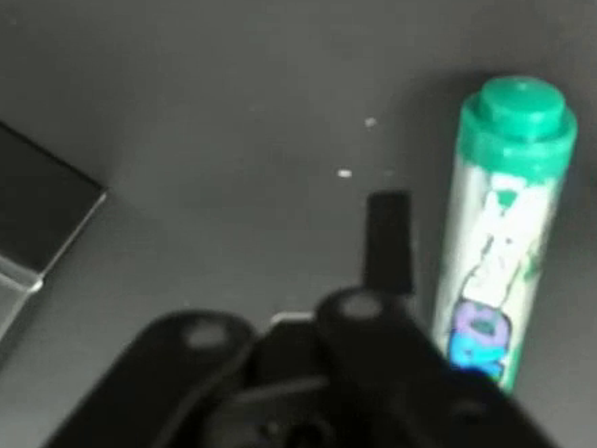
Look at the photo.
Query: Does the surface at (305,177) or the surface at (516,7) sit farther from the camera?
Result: The surface at (305,177).
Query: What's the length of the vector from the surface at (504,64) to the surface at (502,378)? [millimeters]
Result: 64mm.
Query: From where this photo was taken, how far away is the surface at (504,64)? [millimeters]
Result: 176mm.
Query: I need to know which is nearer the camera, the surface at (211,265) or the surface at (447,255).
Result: The surface at (447,255).
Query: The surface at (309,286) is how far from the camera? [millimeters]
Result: 217mm.
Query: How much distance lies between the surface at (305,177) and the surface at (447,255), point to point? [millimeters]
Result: 33mm.
